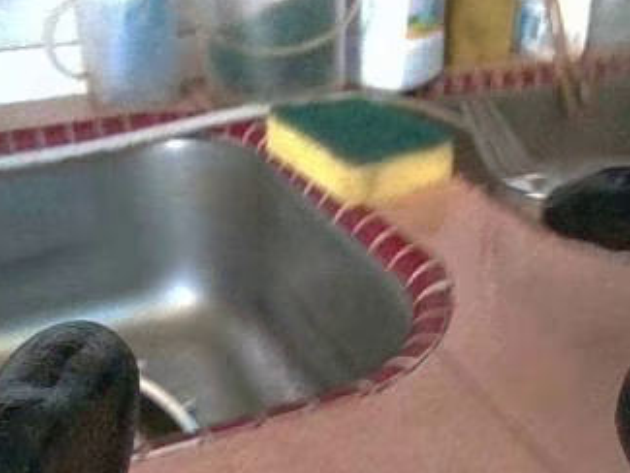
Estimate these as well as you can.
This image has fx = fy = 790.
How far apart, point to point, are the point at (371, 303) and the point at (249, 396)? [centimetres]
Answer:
15.2cm
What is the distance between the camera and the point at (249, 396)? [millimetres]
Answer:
506mm
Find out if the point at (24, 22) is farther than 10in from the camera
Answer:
yes
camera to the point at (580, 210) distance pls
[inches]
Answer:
10.3in
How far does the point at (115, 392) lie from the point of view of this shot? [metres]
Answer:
0.092m
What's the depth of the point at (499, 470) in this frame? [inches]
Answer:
9.3in
